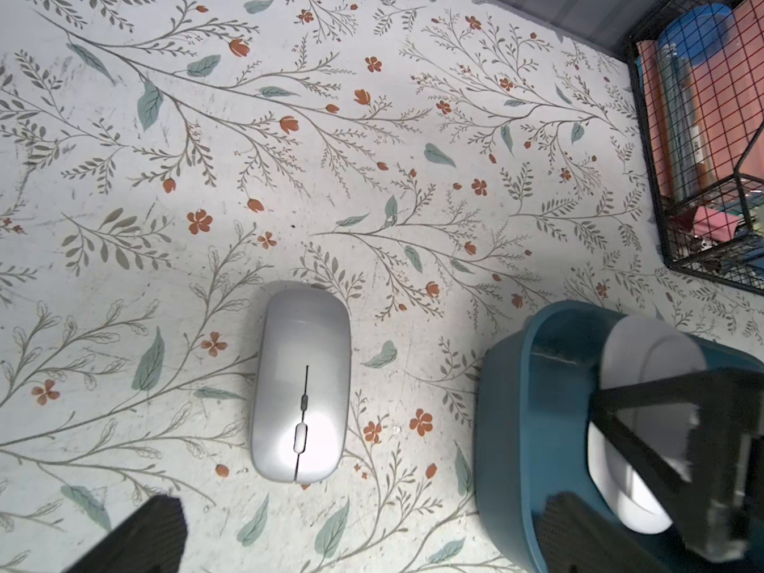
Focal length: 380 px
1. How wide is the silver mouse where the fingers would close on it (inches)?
Edge to edge, the silver mouse spans 2.1 inches.
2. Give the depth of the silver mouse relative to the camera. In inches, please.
The estimated depth of the silver mouse from the camera is 8.8 inches.
